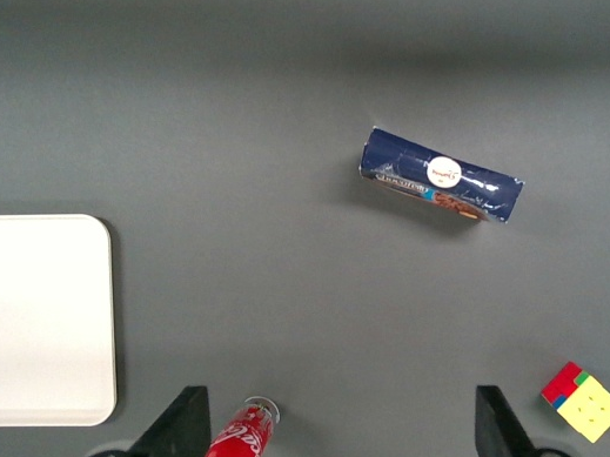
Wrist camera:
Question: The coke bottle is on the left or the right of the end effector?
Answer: Left for the coke bottle.

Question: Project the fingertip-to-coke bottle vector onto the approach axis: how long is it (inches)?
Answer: About 10.8 in along the axis.

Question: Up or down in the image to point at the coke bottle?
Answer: Shift down.

